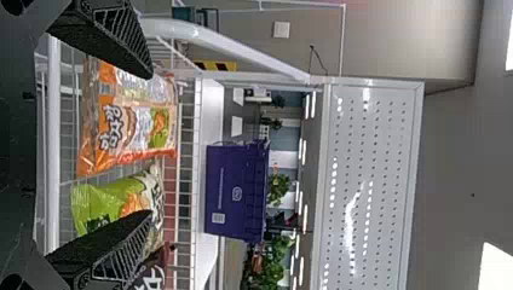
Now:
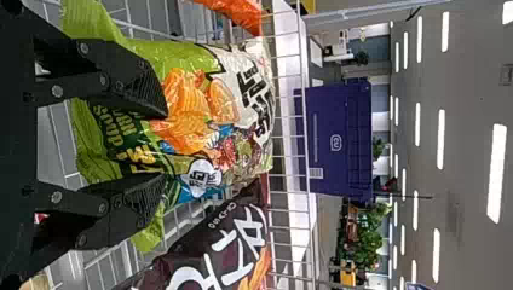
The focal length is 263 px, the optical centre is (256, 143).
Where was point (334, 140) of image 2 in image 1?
[236, 192]
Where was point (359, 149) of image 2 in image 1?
[255, 200]
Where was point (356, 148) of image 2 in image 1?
[252, 199]
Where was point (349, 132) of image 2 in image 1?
[247, 186]
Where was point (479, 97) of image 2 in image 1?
hidden
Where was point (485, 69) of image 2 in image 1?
hidden
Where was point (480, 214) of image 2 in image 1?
hidden
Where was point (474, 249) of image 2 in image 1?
hidden
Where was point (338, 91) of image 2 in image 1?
[241, 152]
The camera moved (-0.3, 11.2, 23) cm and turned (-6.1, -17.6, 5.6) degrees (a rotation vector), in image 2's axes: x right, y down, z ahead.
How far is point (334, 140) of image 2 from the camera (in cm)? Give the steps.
Same point in image 1: (236, 192)
Lens distortion: small
Corrected for the turn = (236, 192) rotated by (6.1, 17.6, -5.6) degrees = (321, 162)
Shift in y = 162 − 140 = 22 px
Pixels from centre = 162 − 143 = 19 px
Depth = (focal length × move down − pixels from centre × move ahead) / shift = (263 × 11.2 − 19 × 23) / 22 = (2945.6 − 437) / 22 = 2508.6 / 22 = 114.0 cm
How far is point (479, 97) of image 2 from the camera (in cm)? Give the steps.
Same point in image 1: hidden, so can't triangulate
Estimated depth ≈ 383.2 cm
